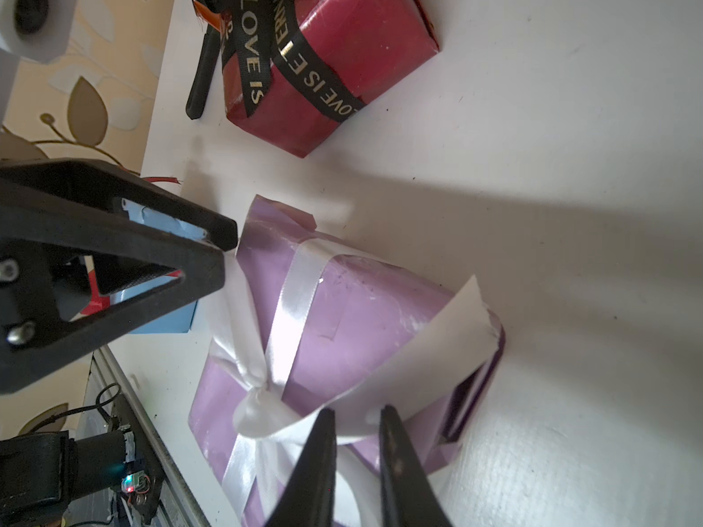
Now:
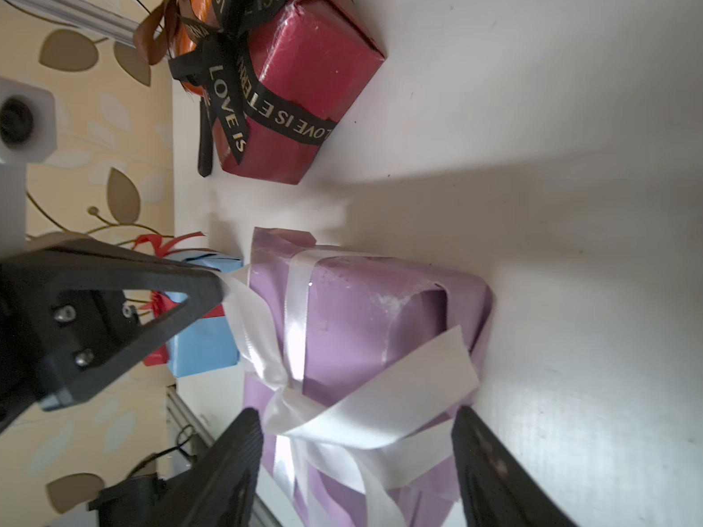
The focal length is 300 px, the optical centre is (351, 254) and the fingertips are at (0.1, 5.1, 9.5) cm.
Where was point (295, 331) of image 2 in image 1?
[287, 327]
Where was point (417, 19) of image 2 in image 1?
[486, 20]
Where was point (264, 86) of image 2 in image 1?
[304, 36]
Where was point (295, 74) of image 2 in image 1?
[343, 35]
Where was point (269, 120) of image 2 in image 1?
[297, 77]
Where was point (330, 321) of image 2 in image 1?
[339, 331]
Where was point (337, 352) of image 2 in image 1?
[338, 366]
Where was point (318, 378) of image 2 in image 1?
[308, 387]
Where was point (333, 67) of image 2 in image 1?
[384, 41]
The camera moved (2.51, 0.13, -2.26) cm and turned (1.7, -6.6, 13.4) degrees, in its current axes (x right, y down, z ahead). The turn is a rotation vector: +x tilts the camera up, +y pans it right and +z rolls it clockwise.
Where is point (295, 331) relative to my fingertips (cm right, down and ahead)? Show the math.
Match in image 1: (287, 327)
Lens distortion: small
With the camera's turn undone = (287, 327) rotated by (-1.7, 6.6, -13.4) degrees = (341, 344)
Parallax in x = 341 − 295 = 46 px
Pixels from centre = 341 − 351 = -10 px
Depth = (focal length × move right − pixels from centre × move ahead) ÷ parallax = (300 × 2.51 − (-10) × (-2.26)) ÷ 46 = (753 − 22.6) ÷ 46 = 730.4 ÷ 46 = 15.9 cm
Right of the camera ≈ -3.0 cm
Down from the camera ≈ 3.8 cm
From the fingertips = (right, down, depth) − fingertips = (-3.0, 3.8, 15.9) − (0.1, 5.1, 9.5) = (-3.1, -1.3, 6.4) cm
Between the fingers? no
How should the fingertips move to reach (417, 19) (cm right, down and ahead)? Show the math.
Match in image 1: (486, 20)
Lens distortion: small, but non-square pixels can throw off triangulation
Estimated depth ≈ 19.6 cm
Right of the camera ≈ 4.3 cm
Down from the camera ≈ -14.3 cm
From the fingertips = (right, down, depth) − fingertips = (4.3, -14.3, 19.6) − (0.1, 5.1, 9.5) = (4.2, -19.4, 10.1) cm
Between the fingers? no
